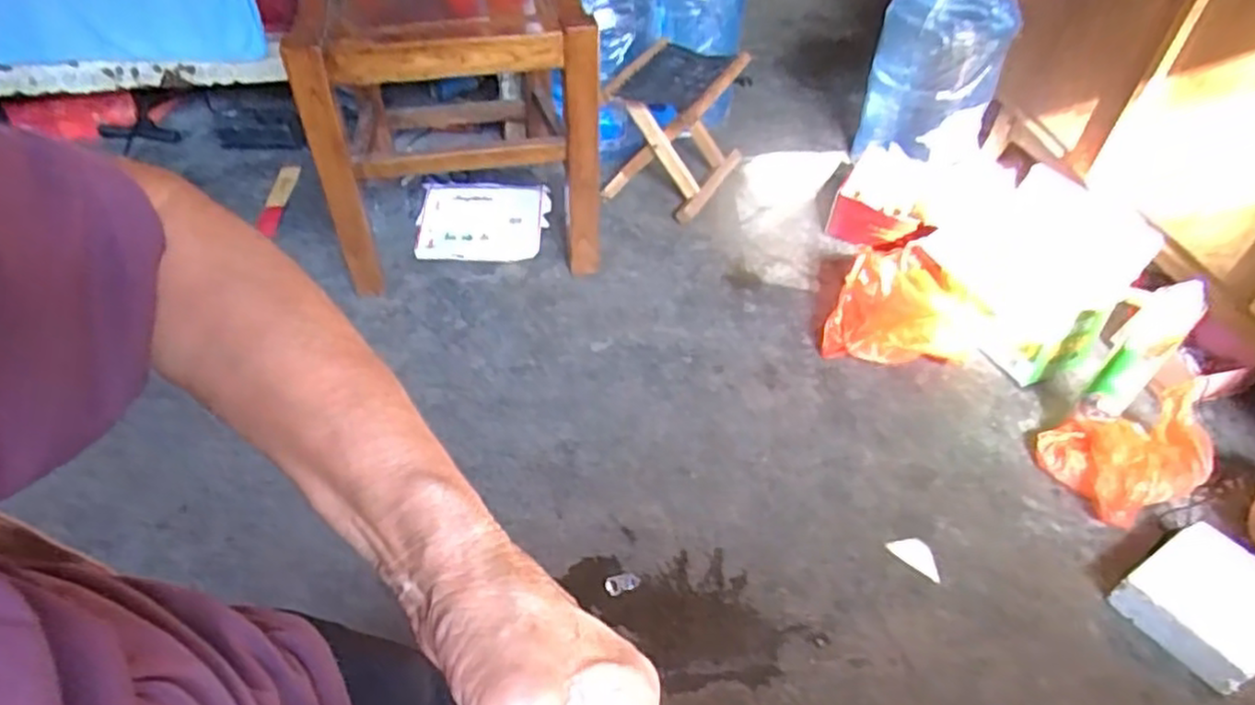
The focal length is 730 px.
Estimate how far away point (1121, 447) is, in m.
1.064
